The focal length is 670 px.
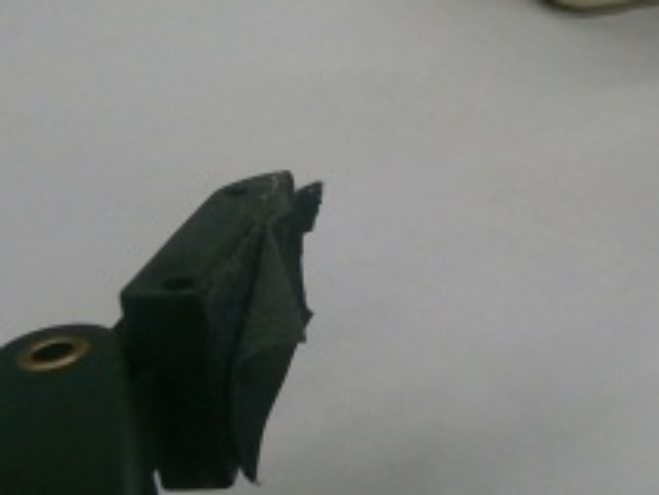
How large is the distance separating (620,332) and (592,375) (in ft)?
0.057

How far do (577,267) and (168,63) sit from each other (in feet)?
0.506

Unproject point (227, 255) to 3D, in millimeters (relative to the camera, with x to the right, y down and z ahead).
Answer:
(-12, 1, 85)

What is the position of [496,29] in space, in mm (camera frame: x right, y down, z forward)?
(68, -89, 268)

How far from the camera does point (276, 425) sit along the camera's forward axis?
148 mm

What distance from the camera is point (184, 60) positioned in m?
0.247

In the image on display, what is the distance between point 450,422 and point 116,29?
191 millimetres

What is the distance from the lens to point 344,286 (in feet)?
0.575

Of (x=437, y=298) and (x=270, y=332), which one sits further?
(x=437, y=298)

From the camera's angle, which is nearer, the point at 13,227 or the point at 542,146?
the point at 13,227

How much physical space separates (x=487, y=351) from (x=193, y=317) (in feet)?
0.327

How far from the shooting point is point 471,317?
0.168 metres

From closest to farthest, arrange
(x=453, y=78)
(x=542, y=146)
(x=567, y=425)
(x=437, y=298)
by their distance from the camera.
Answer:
(x=567, y=425), (x=437, y=298), (x=542, y=146), (x=453, y=78)

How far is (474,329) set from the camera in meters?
0.165

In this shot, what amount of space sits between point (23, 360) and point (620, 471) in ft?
0.387

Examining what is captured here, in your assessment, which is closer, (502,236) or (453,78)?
(502,236)

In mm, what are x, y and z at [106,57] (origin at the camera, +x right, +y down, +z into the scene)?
(-73, -64, 246)

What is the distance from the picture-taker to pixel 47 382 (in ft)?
0.244

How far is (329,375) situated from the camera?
157 millimetres

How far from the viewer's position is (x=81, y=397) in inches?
2.83

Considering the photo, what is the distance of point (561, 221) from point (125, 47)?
161 millimetres

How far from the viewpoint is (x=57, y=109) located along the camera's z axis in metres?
0.226

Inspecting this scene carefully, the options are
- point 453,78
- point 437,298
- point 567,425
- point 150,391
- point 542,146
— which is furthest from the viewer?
point 453,78
